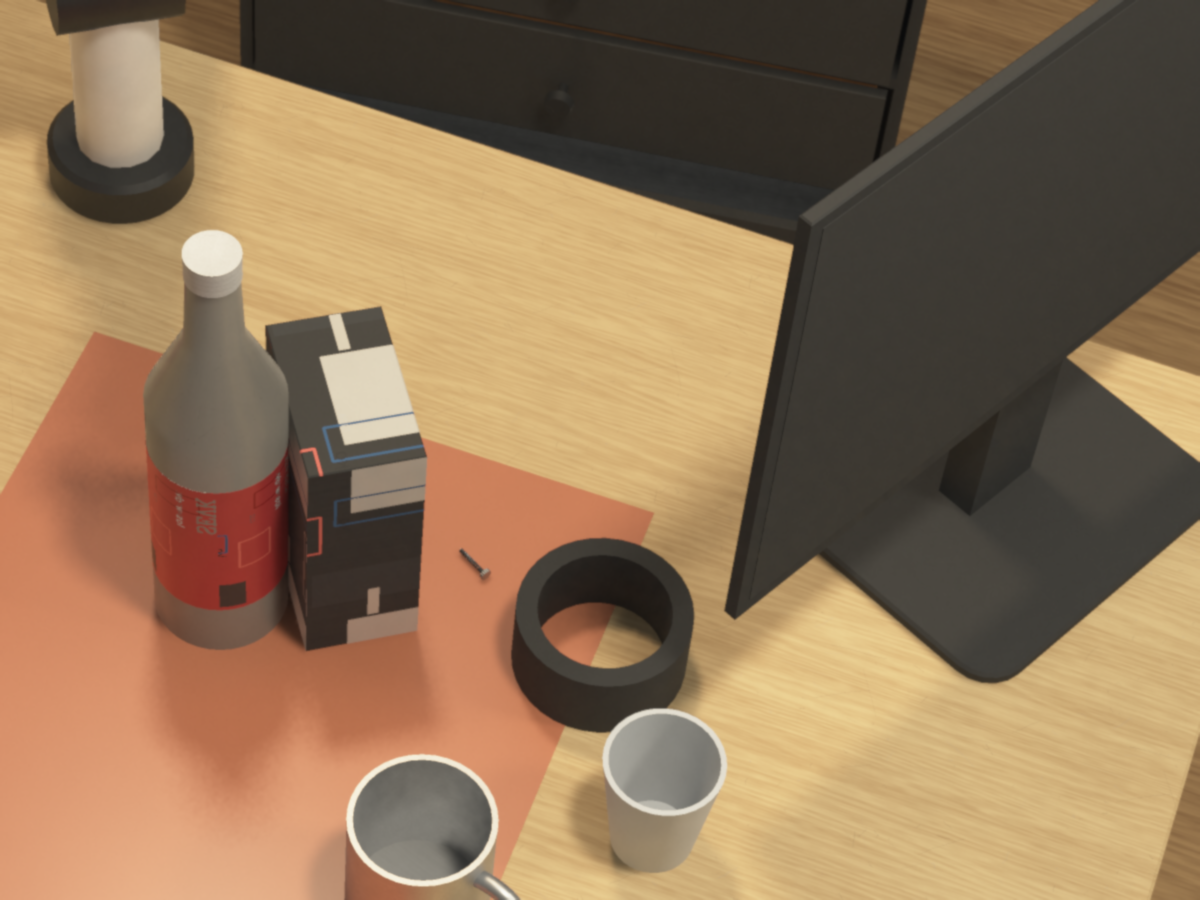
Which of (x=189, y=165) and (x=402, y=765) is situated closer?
(x=402, y=765)

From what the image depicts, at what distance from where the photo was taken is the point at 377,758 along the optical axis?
182.0 centimetres

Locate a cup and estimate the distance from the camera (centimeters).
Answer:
(660,779), 179.9 centimeters

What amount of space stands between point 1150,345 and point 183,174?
54.95 inches

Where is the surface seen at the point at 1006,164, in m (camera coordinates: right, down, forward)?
(0.198, -0.139, 1.599)

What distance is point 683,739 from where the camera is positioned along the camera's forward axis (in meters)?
1.77

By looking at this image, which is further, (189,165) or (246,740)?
(189,165)

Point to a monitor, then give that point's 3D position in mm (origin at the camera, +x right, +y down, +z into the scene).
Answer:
(977, 346), at (199, -55, 1733)

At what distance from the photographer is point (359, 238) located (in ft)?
6.71

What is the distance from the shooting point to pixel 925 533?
1.93 m

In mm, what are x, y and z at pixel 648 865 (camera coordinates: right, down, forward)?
(26, 225, 1781)

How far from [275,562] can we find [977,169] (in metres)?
0.48

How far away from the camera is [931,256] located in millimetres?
1604

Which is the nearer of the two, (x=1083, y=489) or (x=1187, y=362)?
(x=1083, y=489)

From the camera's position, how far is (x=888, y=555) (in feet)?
6.29

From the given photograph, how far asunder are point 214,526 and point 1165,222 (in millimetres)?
552

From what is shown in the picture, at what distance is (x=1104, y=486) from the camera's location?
196.0cm

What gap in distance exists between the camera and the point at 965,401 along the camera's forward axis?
1774mm

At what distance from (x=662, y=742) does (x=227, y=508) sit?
266mm
